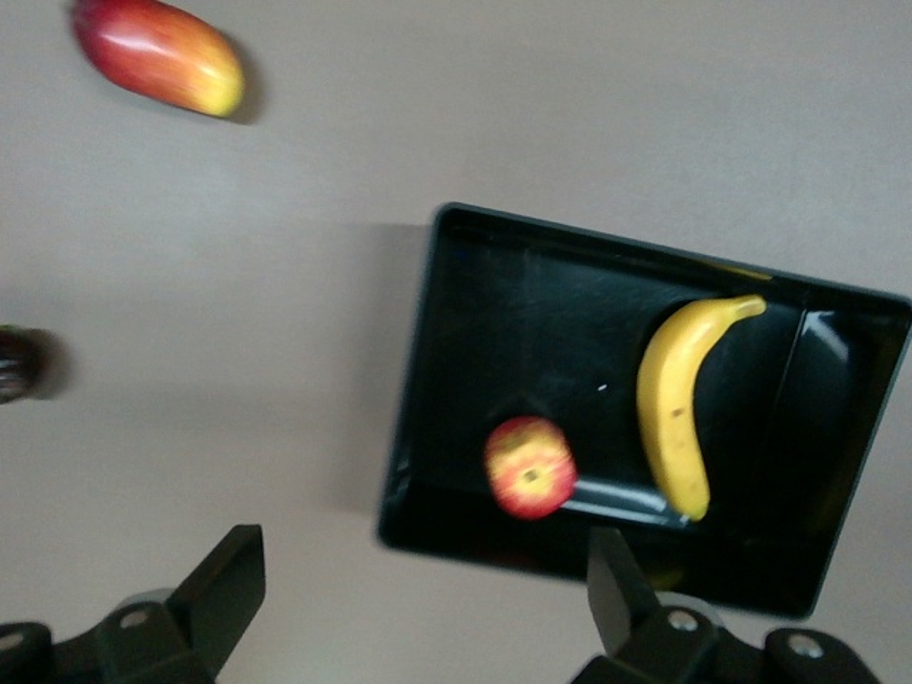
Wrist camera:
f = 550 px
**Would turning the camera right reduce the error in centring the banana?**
Yes

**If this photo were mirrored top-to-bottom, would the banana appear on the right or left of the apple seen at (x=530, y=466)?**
Right

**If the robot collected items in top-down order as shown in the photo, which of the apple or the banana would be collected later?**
The apple

